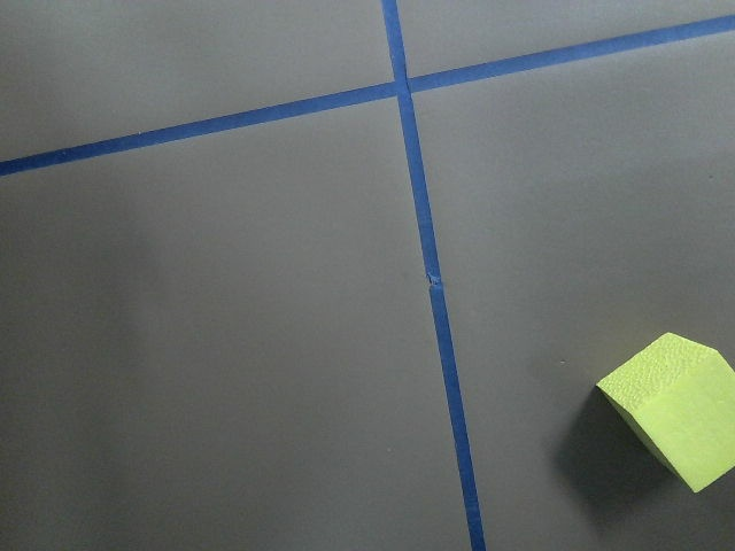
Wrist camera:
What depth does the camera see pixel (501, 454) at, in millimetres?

approx. 376 mm

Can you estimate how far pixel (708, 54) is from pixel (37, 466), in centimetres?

approx. 55.9 cm

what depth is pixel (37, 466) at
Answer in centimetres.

approx. 40.7 cm

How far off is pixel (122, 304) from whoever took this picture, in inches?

approx. 15.4 in

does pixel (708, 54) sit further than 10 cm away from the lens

yes

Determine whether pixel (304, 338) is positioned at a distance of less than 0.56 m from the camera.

yes

